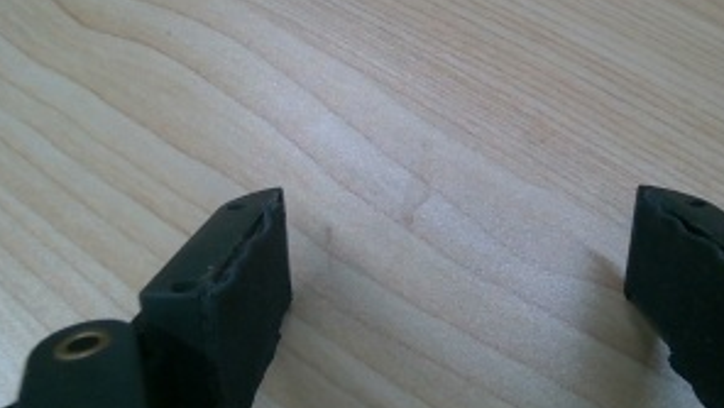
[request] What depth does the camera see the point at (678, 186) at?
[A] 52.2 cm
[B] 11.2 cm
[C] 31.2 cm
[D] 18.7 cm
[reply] [B] 11.2 cm
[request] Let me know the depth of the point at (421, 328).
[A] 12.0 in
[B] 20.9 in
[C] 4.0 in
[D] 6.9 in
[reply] [C] 4.0 in
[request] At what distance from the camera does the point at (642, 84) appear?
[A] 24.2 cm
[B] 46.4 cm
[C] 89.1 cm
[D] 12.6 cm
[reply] [D] 12.6 cm
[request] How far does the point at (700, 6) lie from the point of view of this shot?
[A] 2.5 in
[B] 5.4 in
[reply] [B] 5.4 in
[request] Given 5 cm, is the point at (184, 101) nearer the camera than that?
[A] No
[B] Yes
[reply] [A] No
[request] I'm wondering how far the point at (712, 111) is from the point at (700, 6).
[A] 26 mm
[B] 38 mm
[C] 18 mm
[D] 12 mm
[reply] [B] 38 mm
